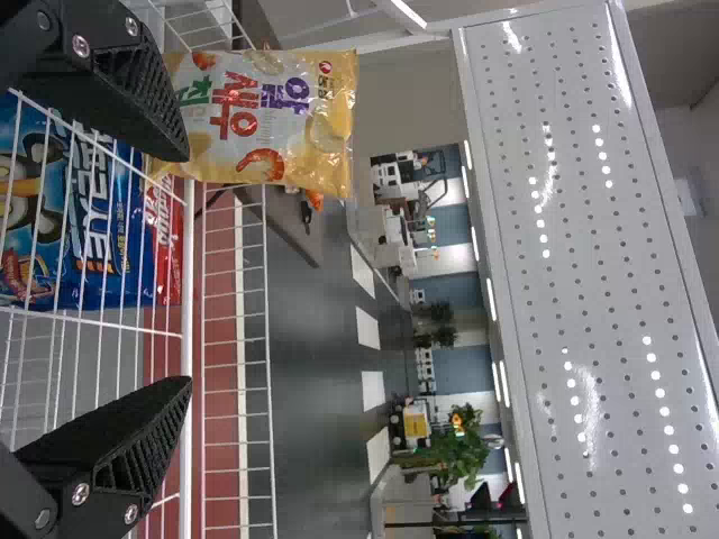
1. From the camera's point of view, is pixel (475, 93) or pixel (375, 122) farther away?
pixel (375, 122)
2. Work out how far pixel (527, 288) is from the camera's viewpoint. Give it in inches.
17.4 inches
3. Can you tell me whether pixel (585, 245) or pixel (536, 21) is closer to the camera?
pixel (585, 245)
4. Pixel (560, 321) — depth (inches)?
16.8 inches
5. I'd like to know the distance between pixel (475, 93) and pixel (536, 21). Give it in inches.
4.6 inches
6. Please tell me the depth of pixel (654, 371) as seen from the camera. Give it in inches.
15.8 inches
